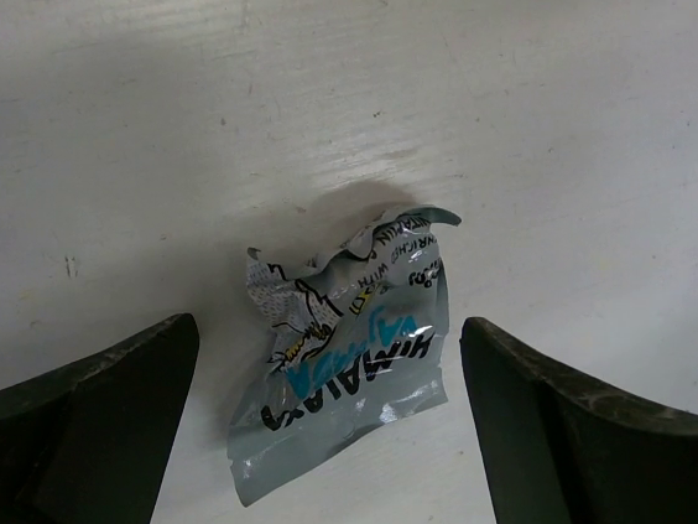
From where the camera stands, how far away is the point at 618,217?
203 millimetres

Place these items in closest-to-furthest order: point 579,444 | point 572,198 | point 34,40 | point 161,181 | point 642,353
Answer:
point 579,444 → point 34,40 → point 161,181 → point 572,198 → point 642,353

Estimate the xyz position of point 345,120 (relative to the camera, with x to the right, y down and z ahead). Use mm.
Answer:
(-1, -42, 146)

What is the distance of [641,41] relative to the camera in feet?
0.581

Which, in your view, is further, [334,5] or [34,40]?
[334,5]

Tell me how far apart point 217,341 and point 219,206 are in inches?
1.73

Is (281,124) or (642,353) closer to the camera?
(281,124)

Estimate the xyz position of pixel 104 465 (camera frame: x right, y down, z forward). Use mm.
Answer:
(-49, 41, 95)

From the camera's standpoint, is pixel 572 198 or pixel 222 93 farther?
pixel 572 198

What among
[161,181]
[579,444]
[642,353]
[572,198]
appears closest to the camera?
[579,444]

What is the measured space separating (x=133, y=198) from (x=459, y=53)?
0.351 feet

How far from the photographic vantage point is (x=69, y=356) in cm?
13.9

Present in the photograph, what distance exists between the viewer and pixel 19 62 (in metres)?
0.113

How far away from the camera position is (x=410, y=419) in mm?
198

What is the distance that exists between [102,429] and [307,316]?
0.190ft

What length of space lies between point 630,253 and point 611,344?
0.154 feet

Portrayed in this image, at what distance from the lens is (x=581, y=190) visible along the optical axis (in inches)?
7.49

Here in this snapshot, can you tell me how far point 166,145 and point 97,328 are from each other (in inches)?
2.24

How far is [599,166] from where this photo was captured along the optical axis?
0.190m

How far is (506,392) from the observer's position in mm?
107

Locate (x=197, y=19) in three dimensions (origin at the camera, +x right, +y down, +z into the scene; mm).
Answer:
(-39, -62, 123)

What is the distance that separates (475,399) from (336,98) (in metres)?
0.095

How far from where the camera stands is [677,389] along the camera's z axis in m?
0.266
